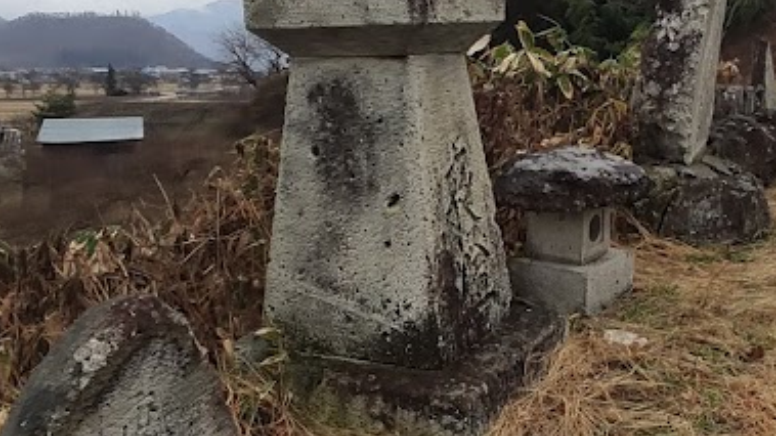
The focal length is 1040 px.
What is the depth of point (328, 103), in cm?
281.8
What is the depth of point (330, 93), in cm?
281.3
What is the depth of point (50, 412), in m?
1.683
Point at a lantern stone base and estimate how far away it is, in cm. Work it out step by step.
Pixel: (385, 215)
Edges: (371, 60), (394, 365)
Apparent span = sqrt((394 - 371)**2 + (365 - 60)**2) = 306 px
True span ~ 83.6 cm
Depth = focal length * true span / apparent span = 1040 * 83.6 / 306 = 284.1 cm
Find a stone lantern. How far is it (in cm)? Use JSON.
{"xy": [377, 50], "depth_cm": 271.6}
